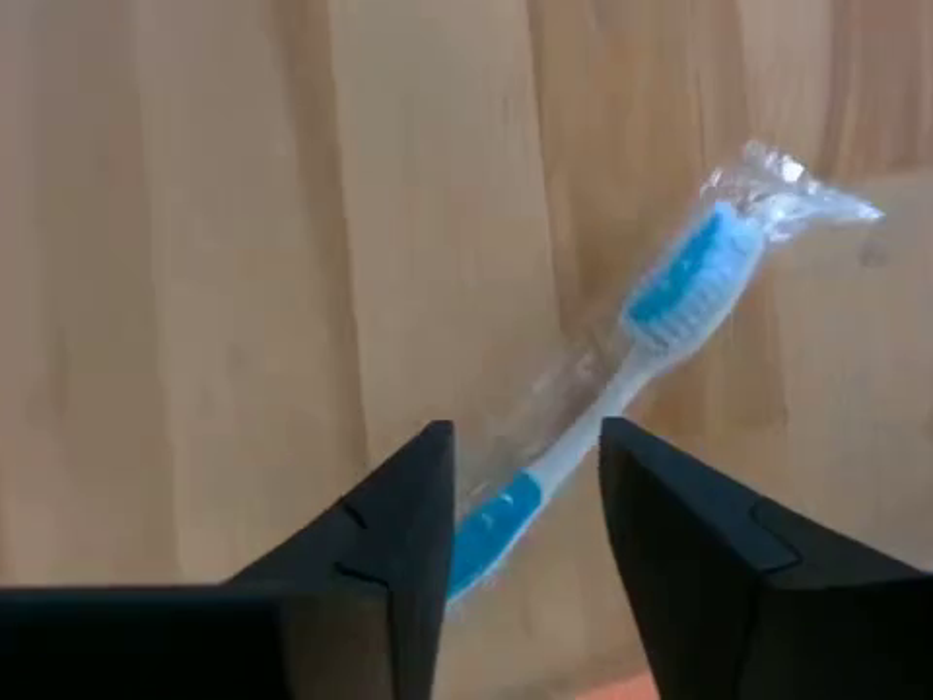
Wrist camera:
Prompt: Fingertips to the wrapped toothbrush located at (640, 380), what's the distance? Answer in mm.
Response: 29 mm

